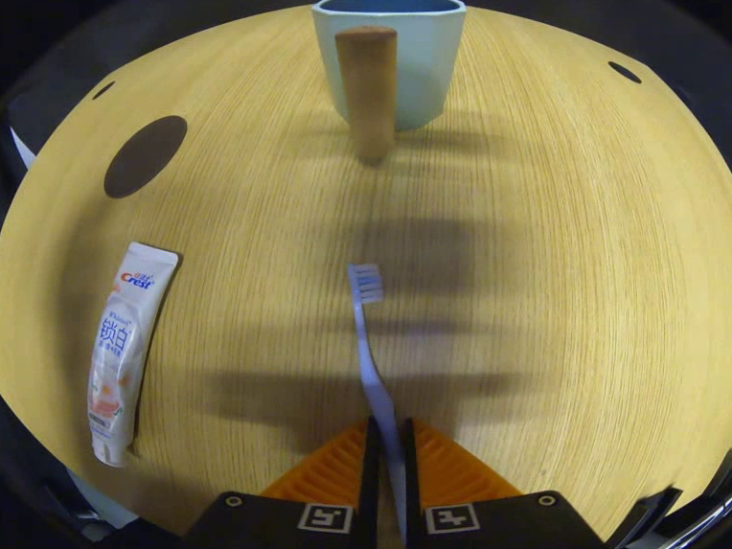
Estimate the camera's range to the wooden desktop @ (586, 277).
129 millimeters
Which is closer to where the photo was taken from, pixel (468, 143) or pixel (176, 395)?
pixel (176, 395)
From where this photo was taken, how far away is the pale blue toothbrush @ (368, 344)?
129 millimeters
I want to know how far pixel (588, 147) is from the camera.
153 millimeters
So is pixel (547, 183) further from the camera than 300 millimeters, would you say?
no
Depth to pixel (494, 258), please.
136 millimeters
